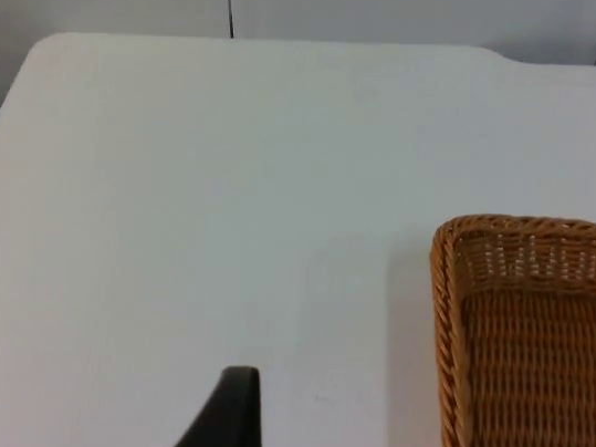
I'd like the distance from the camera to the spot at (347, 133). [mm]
Maybe 643 mm.

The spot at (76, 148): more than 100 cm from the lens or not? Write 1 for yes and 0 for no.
0

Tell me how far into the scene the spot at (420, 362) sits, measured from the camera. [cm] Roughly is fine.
Roughly 48 cm from the viewpoint.

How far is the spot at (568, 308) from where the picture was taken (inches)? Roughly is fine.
I'd say 20 in.

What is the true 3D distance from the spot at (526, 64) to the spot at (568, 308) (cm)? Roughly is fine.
About 31 cm, straight-line.

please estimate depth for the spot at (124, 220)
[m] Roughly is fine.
0.56 m.

